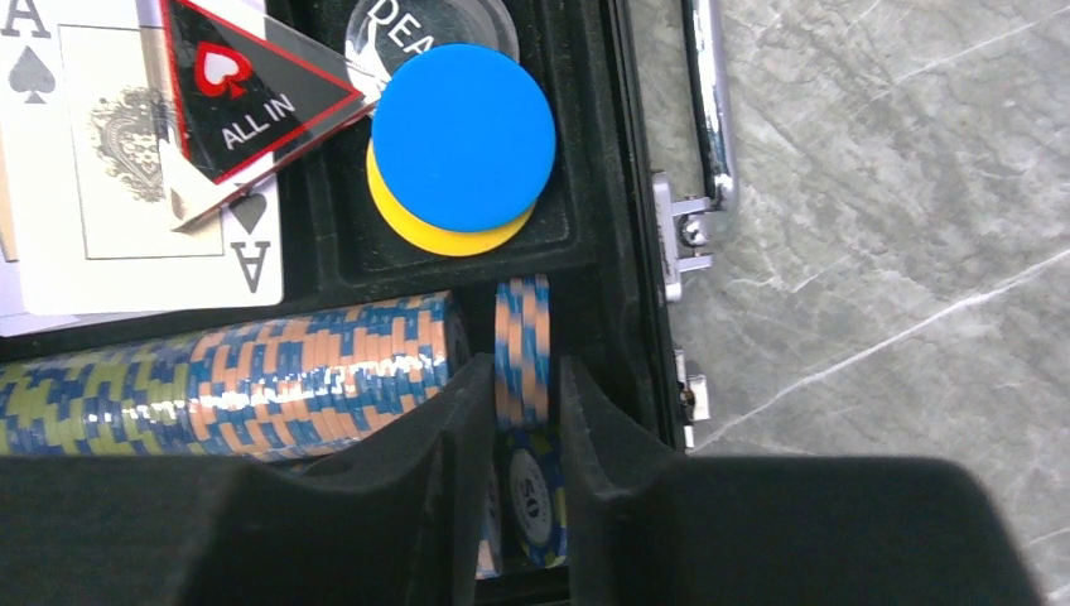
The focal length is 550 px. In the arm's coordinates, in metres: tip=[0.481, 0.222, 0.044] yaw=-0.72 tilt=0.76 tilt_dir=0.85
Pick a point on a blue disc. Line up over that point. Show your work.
Blue disc: at (462, 125)
Spot straight below the gripper: (523, 369)
Error right in the image ≈ -0.016 m
Error up in the image ≈ 0.066 m
Image right, in the arm's axes = (cos(yaw), sin(yaw)) = (cos(-0.72), sin(-0.72)) = (0.752, -0.659)
Image up, in the arm's axes = (-sin(yaw), cos(yaw)) = (0.659, 0.752)
Move = error right * image right + error up * image up = -0.016 * (0.752, -0.659) + 0.066 * (0.659, 0.752) = (0.031, 0.060) m
Target = tip + move = (0.481, 0.222) + (0.031, 0.060) = (0.512, 0.282) m
Distance to move = sqrt(0.031^2 + 0.060^2) = 0.068 m
Already lined up (within 0.02 m)? 0.068 >= 0.02, so no
